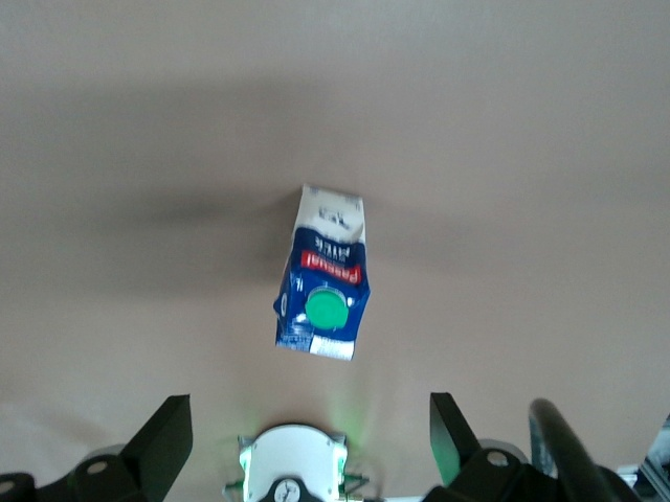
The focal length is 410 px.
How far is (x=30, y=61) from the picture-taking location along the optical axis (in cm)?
41.6

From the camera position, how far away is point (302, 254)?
0.353m

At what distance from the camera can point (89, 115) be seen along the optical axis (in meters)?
0.443

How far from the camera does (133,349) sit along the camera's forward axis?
59.7 cm

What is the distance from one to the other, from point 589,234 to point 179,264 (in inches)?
21.63

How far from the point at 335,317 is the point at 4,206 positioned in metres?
0.445

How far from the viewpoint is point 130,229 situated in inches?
20.00

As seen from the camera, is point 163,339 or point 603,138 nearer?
point 603,138

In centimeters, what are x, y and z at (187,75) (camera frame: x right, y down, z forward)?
(-16.0, -18.9, 42.9)

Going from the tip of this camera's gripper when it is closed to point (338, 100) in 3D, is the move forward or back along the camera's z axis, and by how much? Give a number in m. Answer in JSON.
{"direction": "forward", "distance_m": 0.284}

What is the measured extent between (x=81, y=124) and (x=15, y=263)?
21.9 cm

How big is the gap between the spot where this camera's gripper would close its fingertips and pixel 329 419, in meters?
0.568

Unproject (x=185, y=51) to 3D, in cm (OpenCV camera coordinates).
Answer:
(-15.8, -21.0, 41.9)

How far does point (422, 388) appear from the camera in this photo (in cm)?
66.0

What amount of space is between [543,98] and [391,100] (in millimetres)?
175

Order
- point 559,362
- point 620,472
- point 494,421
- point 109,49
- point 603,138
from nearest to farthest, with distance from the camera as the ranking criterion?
point 109,49
point 603,138
point 559,362
point 494,421
point 620,472

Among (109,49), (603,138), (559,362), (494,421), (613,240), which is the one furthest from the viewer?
(494,421)

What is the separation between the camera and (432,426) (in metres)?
0.144

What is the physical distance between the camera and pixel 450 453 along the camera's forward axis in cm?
12.2

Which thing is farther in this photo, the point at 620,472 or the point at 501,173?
the point at 620,472

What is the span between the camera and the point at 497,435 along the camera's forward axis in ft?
2.373

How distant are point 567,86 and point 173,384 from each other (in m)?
0.675

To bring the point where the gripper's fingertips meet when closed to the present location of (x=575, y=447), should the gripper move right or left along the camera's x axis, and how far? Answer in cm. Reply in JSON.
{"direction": "right", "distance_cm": 7.2}

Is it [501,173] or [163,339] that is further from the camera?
[163,339]

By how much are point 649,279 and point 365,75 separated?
49.9 centimetres

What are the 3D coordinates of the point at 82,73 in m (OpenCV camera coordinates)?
(-0.270, -0.189, 0.424)

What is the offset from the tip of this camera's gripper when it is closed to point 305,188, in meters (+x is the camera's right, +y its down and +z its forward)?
(-0.028, -0.136, 0.321)
